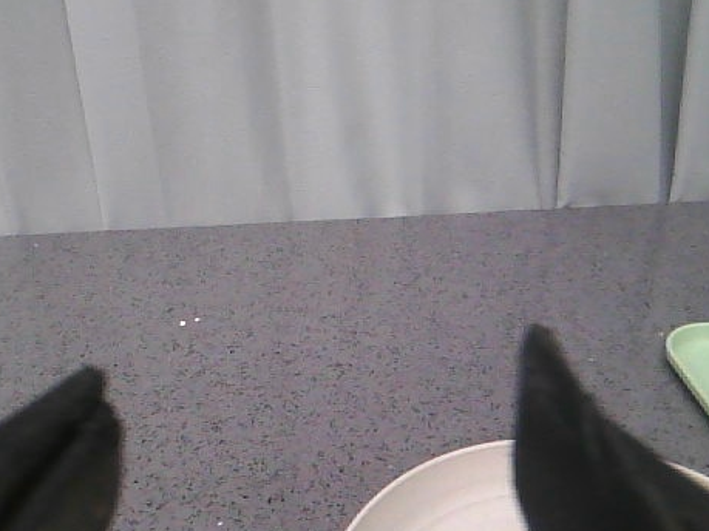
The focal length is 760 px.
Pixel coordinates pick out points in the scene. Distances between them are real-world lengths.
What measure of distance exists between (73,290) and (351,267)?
235 mm

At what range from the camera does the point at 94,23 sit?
2.139 feet

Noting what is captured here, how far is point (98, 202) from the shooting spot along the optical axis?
28.71 inches

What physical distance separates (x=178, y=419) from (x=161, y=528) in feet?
0.296

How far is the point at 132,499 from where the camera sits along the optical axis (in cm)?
41.4

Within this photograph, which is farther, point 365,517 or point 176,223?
point 176,223

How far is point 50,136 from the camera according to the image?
0.695 meters

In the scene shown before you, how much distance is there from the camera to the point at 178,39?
2.183ft

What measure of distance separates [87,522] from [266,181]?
65.3cm

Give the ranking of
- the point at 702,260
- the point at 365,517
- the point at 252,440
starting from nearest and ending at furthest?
the point at 365,517, the point at 252,440, the point at 702,260

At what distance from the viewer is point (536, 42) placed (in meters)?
0.690

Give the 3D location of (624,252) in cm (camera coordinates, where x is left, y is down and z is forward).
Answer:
(-23.4, -1.1, 66.6)

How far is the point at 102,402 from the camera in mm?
99

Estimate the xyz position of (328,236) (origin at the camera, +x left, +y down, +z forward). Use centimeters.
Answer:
(2.5, -2.7, 71.5)

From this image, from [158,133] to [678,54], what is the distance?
0.484 m

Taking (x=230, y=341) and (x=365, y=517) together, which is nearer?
(x=365, y=517)

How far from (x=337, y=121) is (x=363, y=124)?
0.082ft

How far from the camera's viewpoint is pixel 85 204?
0.729 m

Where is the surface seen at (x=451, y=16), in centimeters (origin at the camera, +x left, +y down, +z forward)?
(-8.6, -22.0, 67.2)

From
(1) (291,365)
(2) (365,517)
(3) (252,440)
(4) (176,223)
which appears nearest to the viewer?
(2) (365,517)

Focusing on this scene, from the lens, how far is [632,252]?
2.183 feet

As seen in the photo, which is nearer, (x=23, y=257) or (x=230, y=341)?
(x=230, y=341)

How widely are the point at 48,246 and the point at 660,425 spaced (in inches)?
21.59
